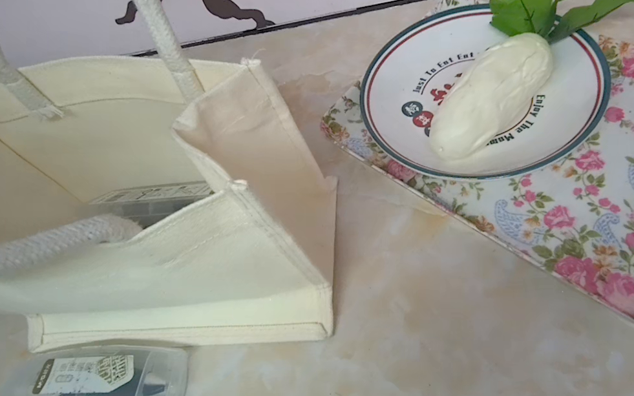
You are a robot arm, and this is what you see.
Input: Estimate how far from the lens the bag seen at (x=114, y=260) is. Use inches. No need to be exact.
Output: roughly 9 inches
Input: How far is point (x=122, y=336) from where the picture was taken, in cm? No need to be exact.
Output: roughly 33 centimeters
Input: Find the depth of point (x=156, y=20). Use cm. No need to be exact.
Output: roughly 24 centimeters
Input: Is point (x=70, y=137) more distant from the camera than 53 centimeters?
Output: no
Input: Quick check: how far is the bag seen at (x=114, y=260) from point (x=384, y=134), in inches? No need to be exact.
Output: roughly 8 inches
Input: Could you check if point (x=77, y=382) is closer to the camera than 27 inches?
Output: yes
